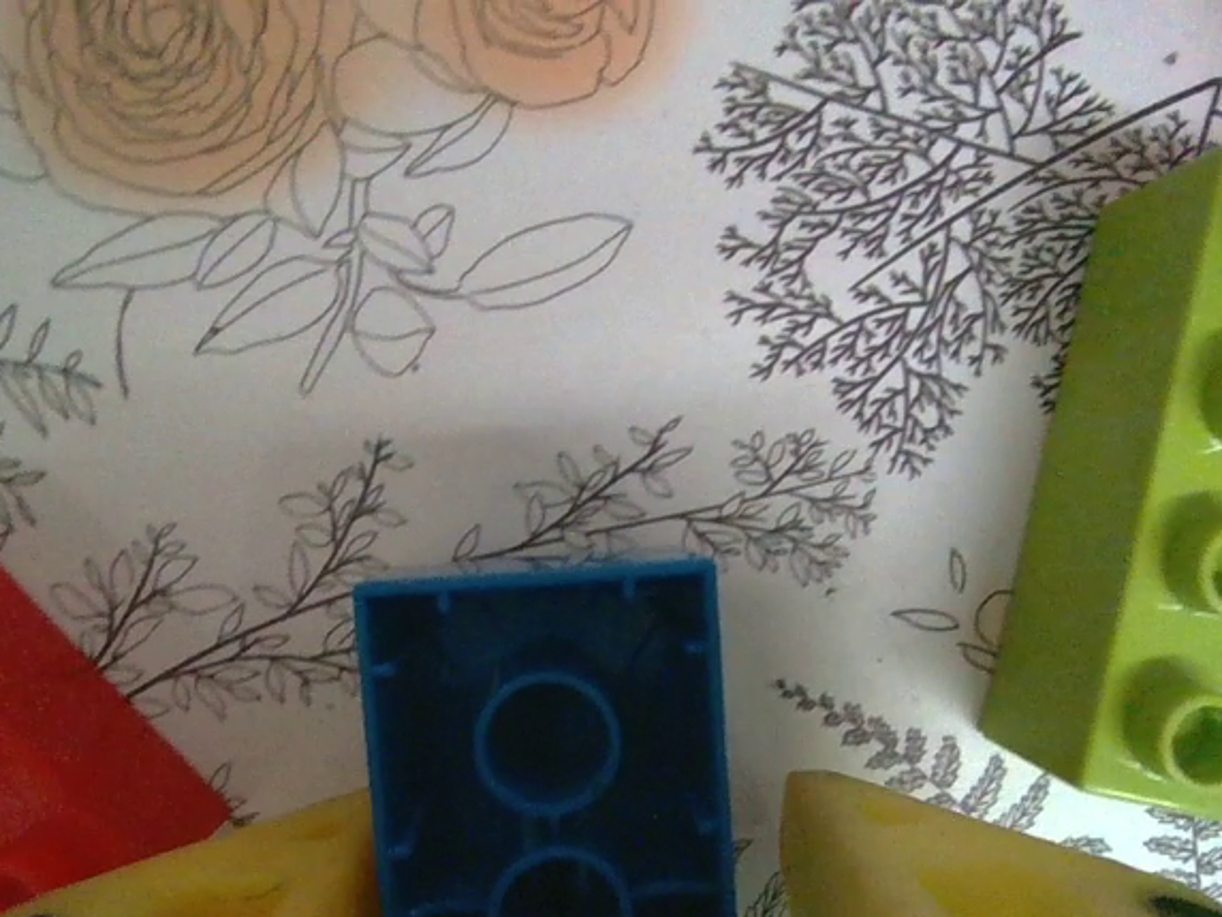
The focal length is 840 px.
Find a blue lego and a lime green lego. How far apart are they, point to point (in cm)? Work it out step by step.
Blue lego: at (547, 749), depth ≈ 8.0 cm
Lime green lego: at (1165, 514), depth ≈ 7.8 cm
Offset across the image ≈ 6.3 cm
Depth offset = 8.0 - 7.8 = 0.2 cm
Straight-line distance = √(offset across the image² + depth offset²) = √(6.3² + 0.2²) = 6.3 cm
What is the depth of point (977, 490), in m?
0.097
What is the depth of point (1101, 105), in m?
0.096
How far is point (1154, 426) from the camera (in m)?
0.079
